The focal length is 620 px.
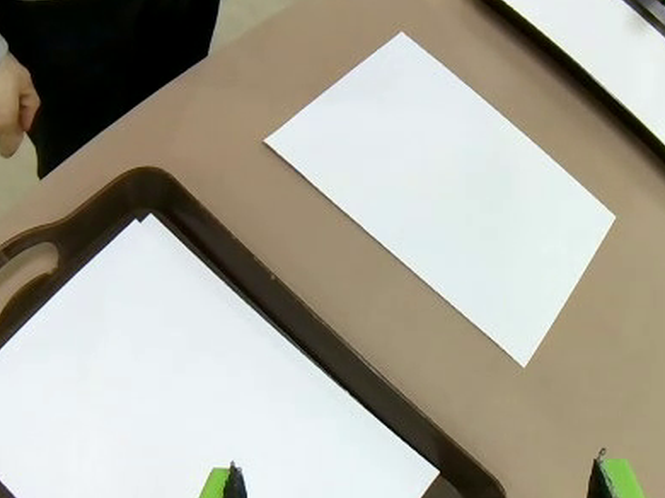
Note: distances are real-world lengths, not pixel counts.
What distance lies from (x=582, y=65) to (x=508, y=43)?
0.10m

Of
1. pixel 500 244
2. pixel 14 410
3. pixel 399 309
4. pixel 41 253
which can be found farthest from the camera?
pixel 500 244

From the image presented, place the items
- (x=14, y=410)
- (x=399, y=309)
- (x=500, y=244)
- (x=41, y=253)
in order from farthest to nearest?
1. (x=500, y=244)
2. (x=399, y=309)
3. (x=41, y=253)
4. (x=14, y=410)

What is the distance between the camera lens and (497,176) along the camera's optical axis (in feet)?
1.87

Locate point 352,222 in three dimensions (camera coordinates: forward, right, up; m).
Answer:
(0.512, 0.016, 0.022)

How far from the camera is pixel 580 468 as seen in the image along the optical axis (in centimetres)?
46.8

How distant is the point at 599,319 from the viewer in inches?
20.99

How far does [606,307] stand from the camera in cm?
54.1

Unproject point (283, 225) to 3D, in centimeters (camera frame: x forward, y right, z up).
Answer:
(49.5, -3.9, 1.9)

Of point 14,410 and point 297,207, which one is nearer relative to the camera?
point 14,410

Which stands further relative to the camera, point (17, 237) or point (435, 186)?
point (435, 186)

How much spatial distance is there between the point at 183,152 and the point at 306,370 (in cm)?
20.7

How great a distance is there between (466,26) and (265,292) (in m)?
0.39

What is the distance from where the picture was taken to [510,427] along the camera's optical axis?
0.47 meters

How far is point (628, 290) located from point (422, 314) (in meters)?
0.23

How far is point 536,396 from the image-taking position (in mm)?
487

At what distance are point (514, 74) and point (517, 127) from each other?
0.240 feet

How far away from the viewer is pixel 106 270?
440 mm

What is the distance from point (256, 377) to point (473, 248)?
0.22 m

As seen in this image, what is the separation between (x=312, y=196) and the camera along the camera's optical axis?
51.3 centimetres

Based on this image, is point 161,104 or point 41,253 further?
point 161,104

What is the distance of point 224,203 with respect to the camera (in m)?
0.49

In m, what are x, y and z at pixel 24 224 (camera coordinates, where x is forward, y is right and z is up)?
(0.444, -0.243, 0.022)
